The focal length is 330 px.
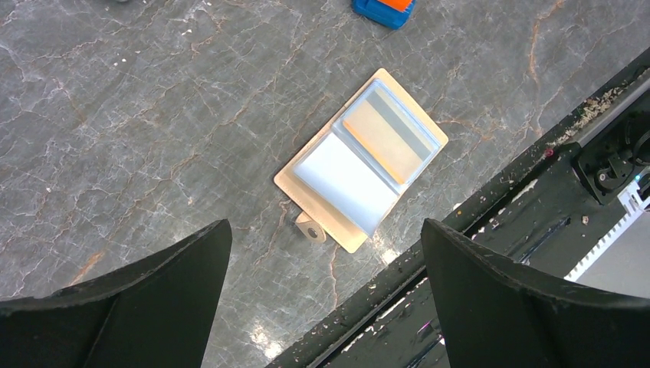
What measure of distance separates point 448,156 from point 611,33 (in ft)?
0.957

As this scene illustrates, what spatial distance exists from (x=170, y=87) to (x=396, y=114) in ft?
0.687

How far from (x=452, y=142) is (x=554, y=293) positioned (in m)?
0.306

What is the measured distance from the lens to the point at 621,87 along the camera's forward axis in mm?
423

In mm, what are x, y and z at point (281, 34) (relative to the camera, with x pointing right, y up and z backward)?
(-46, 143, -314)

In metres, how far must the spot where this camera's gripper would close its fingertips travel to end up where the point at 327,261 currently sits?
0.175

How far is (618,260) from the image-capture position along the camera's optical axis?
1.324ft

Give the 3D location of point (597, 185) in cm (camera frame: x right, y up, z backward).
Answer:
(31.6, 0.0, -38.8)

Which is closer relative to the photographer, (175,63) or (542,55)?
(175,63)

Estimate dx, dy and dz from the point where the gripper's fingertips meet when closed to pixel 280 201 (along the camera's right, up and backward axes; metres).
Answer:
(-0.044, 0.004, -0.158)

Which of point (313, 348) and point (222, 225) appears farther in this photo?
point (313, 348)

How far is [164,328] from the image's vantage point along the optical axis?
0.289ft

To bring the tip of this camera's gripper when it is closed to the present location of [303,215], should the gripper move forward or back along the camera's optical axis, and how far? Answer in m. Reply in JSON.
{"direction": "forward", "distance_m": 0.161}

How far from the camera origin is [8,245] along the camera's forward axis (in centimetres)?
25.4

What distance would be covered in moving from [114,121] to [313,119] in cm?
17.0

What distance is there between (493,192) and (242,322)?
0.294 m

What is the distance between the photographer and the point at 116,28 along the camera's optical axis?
0.279 metres

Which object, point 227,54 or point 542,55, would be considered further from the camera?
point 542,55

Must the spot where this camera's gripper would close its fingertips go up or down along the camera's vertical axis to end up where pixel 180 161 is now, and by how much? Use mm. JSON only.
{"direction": "up", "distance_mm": 39}

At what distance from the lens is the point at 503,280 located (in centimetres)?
8.1

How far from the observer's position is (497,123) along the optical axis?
1.216 feet

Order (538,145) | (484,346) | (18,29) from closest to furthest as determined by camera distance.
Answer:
(484,346), (18,29), (538,145)

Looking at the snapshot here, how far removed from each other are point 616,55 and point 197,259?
548 millimetres

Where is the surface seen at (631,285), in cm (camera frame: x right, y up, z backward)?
(37.1, -12.4, -40.6)

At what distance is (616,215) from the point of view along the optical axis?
0.403m

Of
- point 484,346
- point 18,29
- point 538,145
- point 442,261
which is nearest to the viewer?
point 484,346

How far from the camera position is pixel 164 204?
0.928ft
